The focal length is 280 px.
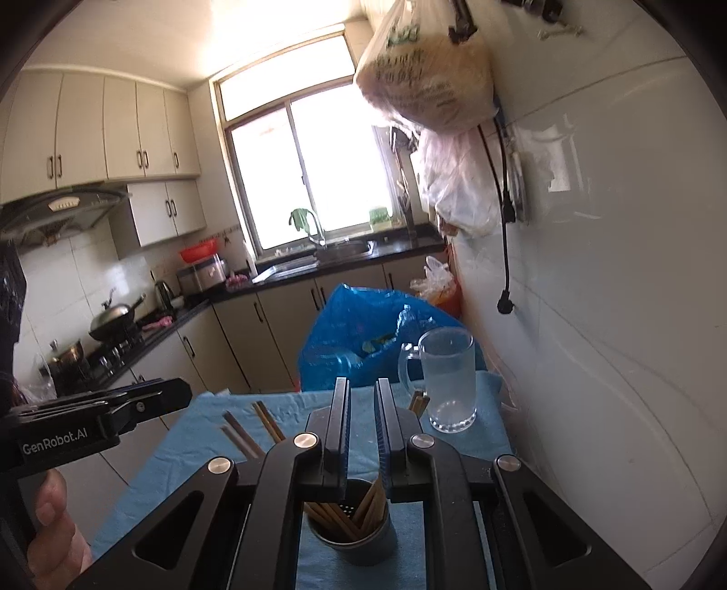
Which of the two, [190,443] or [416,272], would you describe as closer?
[190,443]

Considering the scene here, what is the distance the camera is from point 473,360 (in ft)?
1.18

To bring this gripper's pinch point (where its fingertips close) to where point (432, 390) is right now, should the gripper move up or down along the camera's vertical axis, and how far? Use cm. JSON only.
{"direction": "down", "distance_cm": 7.7}

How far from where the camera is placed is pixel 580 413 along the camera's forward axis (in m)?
0.29

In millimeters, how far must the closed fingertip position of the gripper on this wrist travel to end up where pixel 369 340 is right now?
705

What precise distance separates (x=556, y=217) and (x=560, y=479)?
16.93 inches

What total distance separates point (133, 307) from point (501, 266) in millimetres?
1534

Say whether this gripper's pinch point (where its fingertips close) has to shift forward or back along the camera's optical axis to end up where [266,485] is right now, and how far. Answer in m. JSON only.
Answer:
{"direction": "back", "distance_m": 0.071}

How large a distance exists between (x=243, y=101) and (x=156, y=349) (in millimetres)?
1965

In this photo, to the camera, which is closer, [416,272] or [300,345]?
[416,272]

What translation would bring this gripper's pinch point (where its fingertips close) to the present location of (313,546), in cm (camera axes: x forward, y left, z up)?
(13.2, 5.9, -26.0)

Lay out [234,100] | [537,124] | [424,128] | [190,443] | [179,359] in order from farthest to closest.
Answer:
[234,100] > [179,359] > [190,443] > [424,128] > [537,124]

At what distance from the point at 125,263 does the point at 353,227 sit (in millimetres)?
1692

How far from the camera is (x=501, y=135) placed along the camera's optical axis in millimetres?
359

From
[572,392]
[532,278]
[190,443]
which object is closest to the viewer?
[572,392]

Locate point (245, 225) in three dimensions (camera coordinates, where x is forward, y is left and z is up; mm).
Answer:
(1990, 888, 703)

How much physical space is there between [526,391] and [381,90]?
2.147 feet

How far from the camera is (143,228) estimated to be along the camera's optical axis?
4.249ft

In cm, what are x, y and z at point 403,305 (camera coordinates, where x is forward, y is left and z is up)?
(78.0, -12.7, 2.5)

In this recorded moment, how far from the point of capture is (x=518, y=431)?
0.58 meters

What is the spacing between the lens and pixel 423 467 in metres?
0.07

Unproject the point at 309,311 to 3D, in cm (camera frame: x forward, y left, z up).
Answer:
(154.8, 27.6, 1.7)

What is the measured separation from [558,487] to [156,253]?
247.7 centimetres

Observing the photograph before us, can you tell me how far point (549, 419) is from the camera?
1.307 ft

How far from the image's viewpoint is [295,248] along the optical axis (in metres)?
2.04

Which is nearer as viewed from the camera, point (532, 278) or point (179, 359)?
point (532, 278)

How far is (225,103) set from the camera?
5.333 feet
